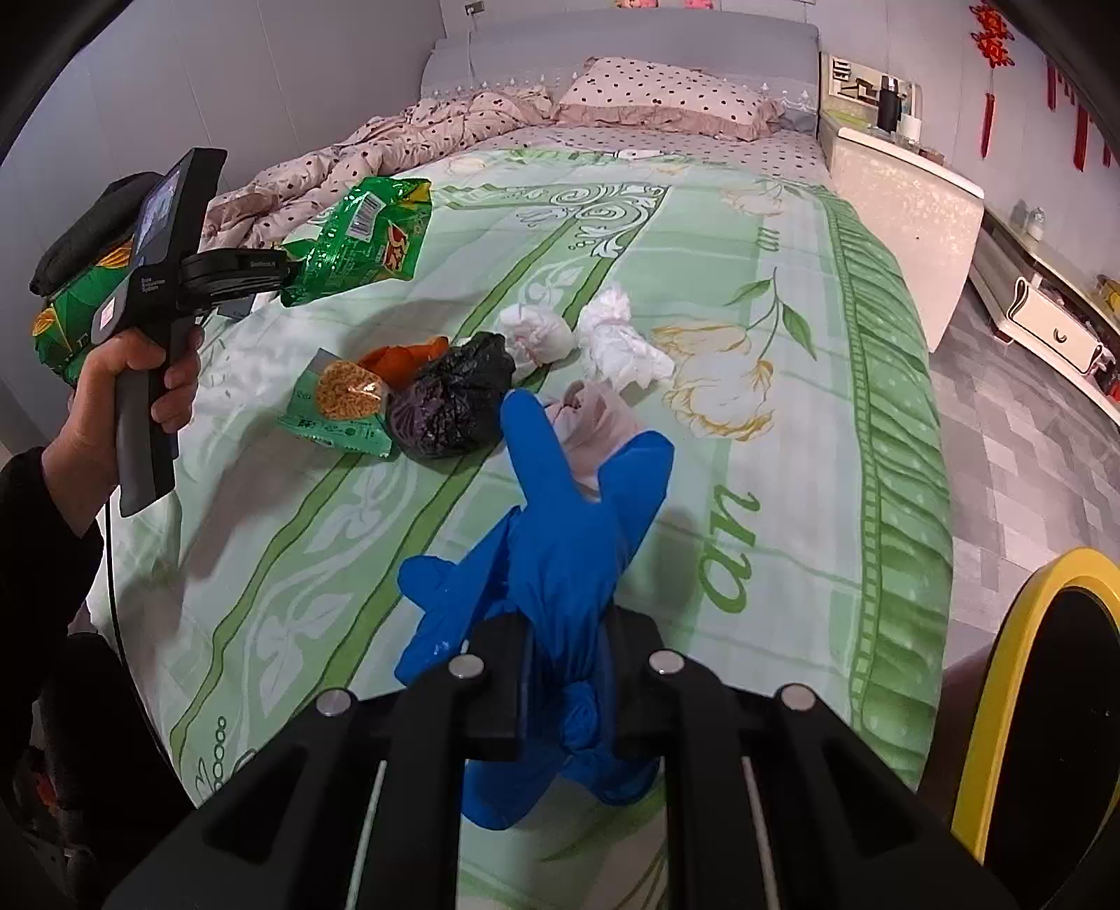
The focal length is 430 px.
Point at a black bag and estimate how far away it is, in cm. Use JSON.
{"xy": [449, 409], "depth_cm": 22.0}
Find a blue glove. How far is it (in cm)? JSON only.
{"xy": [554, 561], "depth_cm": 10.7}
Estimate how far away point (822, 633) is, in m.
0.150
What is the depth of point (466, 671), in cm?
7.5
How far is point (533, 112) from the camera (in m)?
1.212
